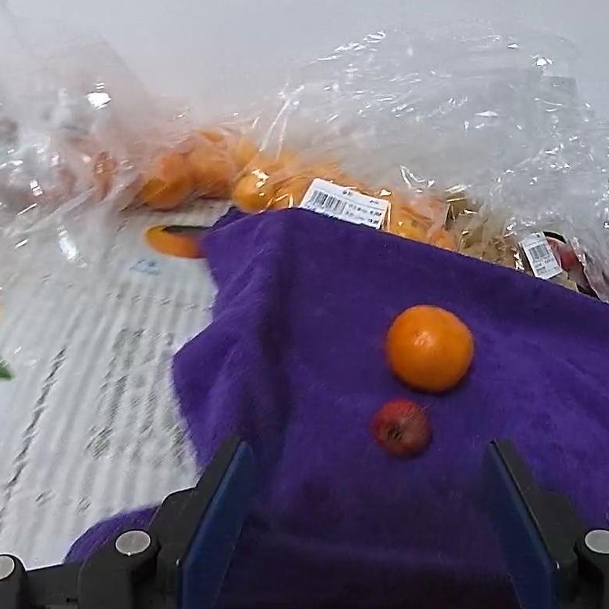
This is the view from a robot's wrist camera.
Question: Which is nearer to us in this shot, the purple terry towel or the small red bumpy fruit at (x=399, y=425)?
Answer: The purple terry towel.

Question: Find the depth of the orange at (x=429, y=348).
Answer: Approx. 0.220 meters.

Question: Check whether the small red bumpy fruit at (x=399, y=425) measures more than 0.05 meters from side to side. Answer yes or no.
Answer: No.

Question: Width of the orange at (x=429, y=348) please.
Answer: Approx. 0.042 meters.

